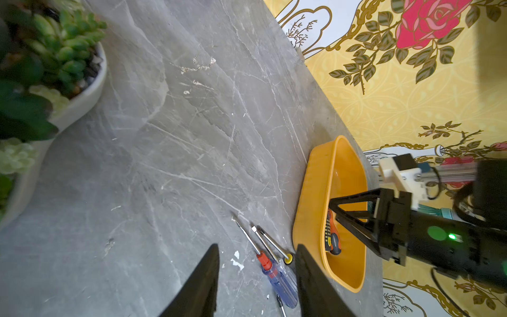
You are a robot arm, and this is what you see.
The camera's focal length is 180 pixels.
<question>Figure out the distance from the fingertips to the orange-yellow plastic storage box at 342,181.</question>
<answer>413 millimeters</answer>
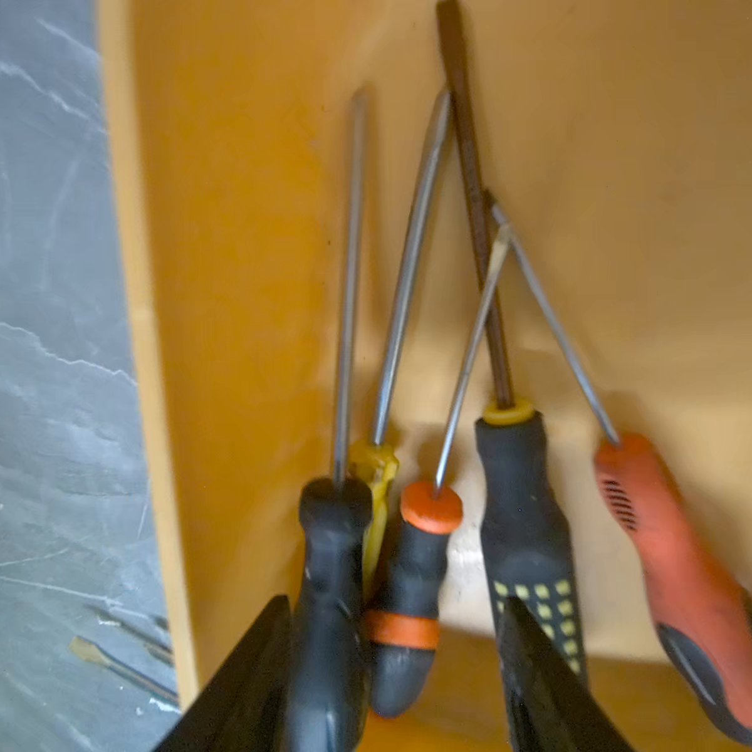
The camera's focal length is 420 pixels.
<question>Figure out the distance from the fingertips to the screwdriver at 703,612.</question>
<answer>86 millimeters</answer>
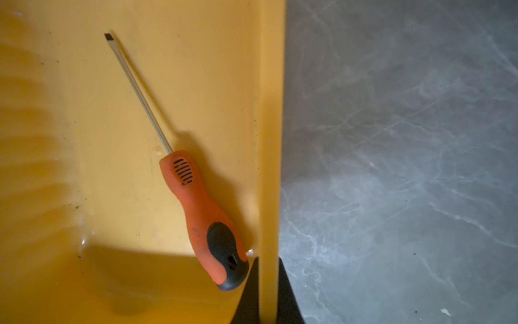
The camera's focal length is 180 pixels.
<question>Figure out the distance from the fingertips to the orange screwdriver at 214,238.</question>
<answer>38 millimeters</answer>
